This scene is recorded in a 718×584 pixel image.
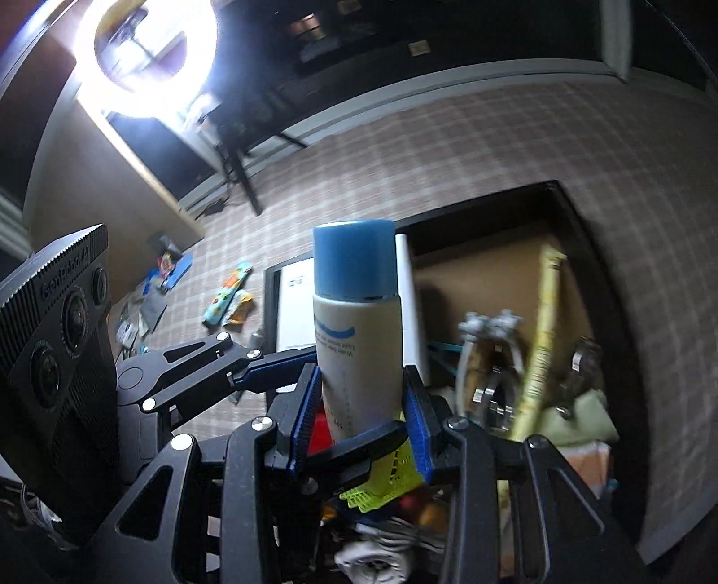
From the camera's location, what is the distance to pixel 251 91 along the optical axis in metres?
0.329

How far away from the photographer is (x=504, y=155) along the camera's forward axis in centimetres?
28.6

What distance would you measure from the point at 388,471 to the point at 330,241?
0.120m

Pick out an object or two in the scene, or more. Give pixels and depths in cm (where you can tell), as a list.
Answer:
- bright lamp (148, 50)
- box (578, 224): 18.0 cm

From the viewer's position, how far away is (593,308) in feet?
0.594

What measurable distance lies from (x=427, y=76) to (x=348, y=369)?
51.4cm

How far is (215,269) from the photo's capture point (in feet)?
1.376

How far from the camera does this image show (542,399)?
0.156m

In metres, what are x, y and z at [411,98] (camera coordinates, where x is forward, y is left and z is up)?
(0.385, -0.089, 0.348)

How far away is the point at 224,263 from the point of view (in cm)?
41.3

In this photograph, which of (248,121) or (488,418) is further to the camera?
(248,121)

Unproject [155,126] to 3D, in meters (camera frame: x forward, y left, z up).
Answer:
(0.345, 0.396, 0.332)

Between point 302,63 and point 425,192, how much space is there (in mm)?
319

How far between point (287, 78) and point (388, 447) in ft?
1.707

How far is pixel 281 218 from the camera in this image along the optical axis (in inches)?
15.42

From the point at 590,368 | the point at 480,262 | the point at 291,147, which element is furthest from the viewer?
the point at 291,147

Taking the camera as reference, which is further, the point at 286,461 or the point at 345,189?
the point at 345,189

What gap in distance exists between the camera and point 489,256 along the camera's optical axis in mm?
252
